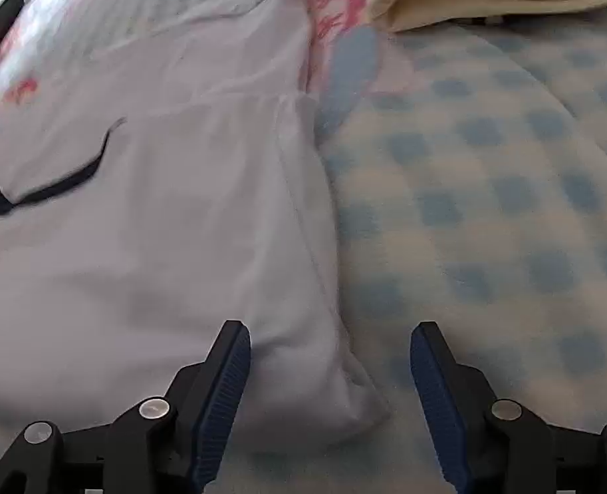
Need to know the nearer one: pixel <342, 374> or the white garment located at <143, 233>.
Pixel <342, 374>.
Need to know the nearer one: the checked blanket located at <594, 206> or pixel <217, 105>.
The checked blanket located at <594, 206>.
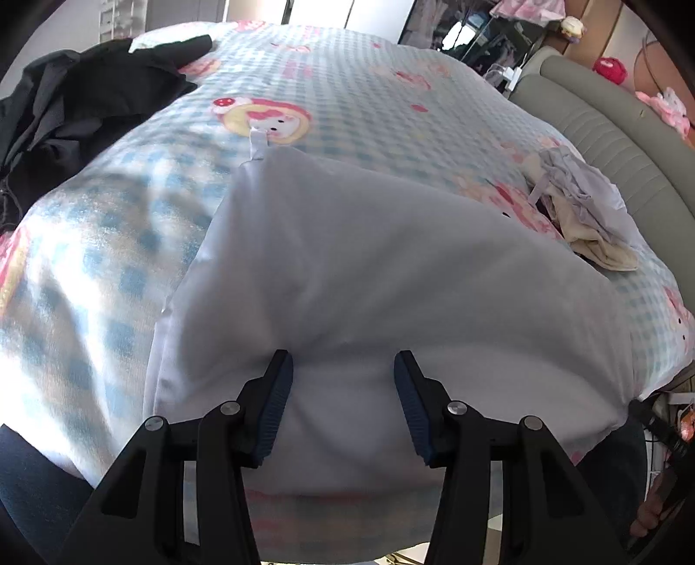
Need to know the nearer one: the bed located at <369, 100> or pixel <147, 293>.
Pixel <147, 293>.
Need to know the nearer one: pixel <393, 335> or pixel <168, 426>.
Pixel <168, 426>.
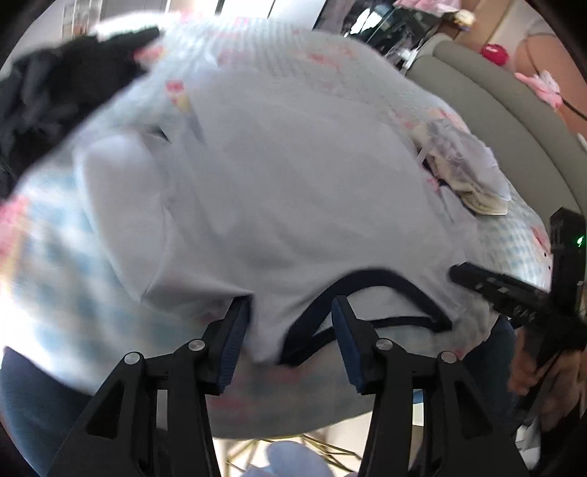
Need to know the nearer one: the pale shirt located at <279, 191> or pixel <277, 314>.
Pixel <277, 314>.
Need to know the nearer one: pixel <195, 392> or pixel <289, 221>.
Pixel <195, 392>.
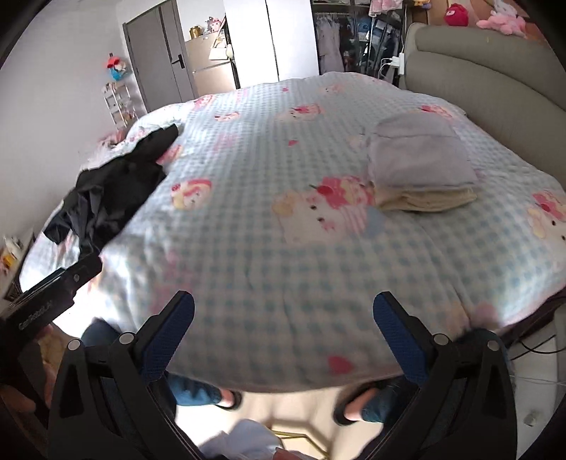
Need to know the nearer one: pixel <255, 387> or pixel <140, 300>.
Pixel <255, 387>.
Need to know the nearer one: pixel <136, 303> or pixel <198, 64>.
Pixel <136, 303>.
